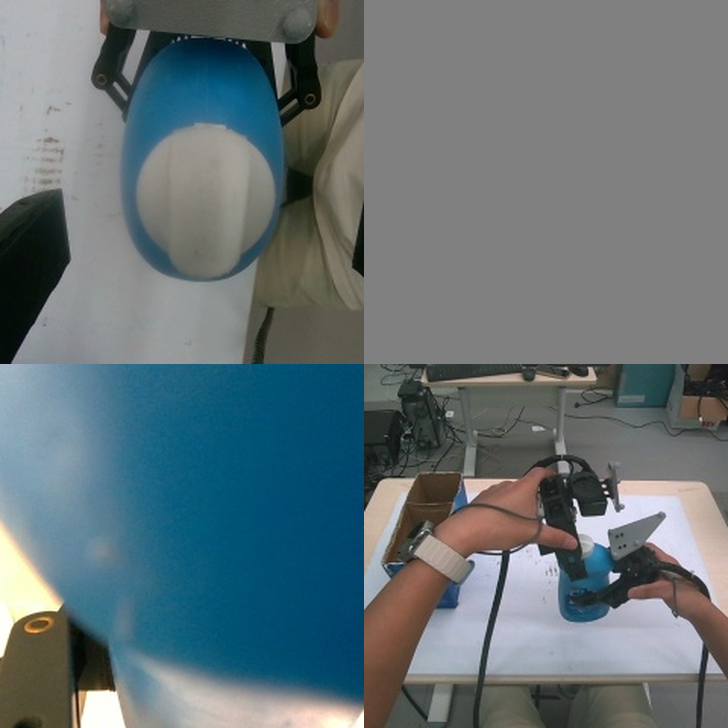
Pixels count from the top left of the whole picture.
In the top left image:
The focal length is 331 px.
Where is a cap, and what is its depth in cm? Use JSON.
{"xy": [205, 200], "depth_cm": 7.4}
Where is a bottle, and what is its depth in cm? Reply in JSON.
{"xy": [200, 97], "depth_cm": 9.4}
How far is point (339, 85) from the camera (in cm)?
46.6
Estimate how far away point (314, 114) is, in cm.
47.9
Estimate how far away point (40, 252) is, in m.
0.081
